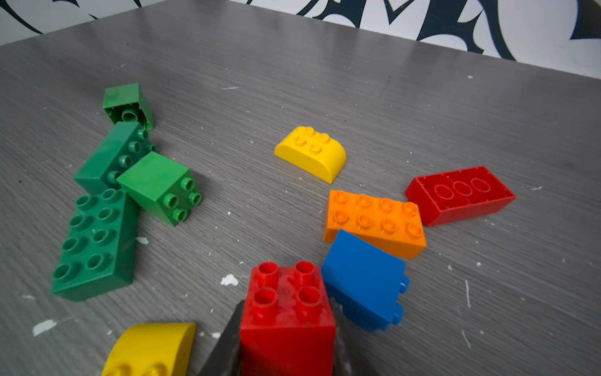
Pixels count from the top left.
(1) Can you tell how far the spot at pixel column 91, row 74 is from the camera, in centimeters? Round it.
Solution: The spot at pixel column 91, row 74 lies at roughly 31 centimetres from the camera.
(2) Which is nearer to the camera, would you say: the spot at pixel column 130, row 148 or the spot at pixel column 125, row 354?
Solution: Between the spot at pixel column 125, row 354 and the spot at pixel column 130, row 148, the nearer to the camera turns out to be the spot at pixel column 125, row 354.
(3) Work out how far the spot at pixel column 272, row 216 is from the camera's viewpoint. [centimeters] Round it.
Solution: The camera sees the spot at pixel column 272, row 216 at a depth of 16 centimetres.
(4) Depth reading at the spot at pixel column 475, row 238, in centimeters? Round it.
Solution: From where the picture was taken, the spot at pixel column 475, row 238 is about 15 centimetres away.
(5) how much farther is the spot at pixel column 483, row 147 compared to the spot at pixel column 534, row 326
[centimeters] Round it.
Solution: The depth of the spot at pixel column 483, row 147 exceeds that of the spot at pixel column 534, row 326 by 9 centimetres.
